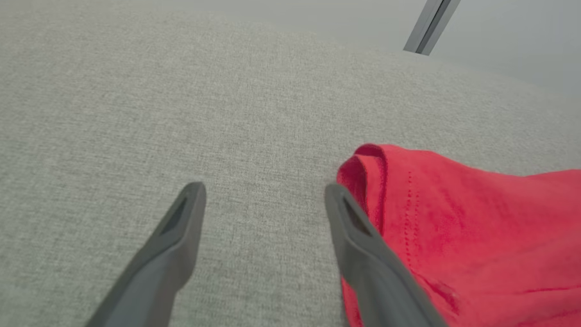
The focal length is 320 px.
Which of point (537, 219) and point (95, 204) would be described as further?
point (537, 219)

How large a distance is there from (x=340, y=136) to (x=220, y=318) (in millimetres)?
138

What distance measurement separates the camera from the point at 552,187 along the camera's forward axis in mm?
200

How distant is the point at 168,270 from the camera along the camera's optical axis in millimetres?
72

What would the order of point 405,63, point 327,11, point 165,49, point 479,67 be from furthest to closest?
point 479,67
point 327,11
point 405,63
point 165,49

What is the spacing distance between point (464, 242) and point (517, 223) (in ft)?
0.121

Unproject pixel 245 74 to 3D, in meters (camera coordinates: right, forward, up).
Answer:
(-0.036, 0.254, 0.071)

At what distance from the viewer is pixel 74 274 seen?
0.393ft

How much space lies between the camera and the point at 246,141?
0.193 metres

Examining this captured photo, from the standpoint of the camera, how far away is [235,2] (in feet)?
2.128

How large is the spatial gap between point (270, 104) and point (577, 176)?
21.3 cm

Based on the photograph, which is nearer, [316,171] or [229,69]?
[316,171]

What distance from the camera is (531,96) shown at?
350 mm

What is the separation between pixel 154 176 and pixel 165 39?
16.8 centimetres

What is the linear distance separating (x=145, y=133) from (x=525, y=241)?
0.702ft

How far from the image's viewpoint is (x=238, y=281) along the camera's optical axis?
0.433 ft

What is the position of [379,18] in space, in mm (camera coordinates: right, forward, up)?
(181, 661, 298)

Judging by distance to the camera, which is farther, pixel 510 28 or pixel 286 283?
pixel 510 28

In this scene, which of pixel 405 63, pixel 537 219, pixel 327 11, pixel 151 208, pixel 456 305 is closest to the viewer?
pixel 456 305

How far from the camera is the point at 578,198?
19.5 cm

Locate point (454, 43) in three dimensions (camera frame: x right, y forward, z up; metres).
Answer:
(0.354, 0.701, 0.259)

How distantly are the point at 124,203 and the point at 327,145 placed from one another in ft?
0.403

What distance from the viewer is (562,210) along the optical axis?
0.183 m
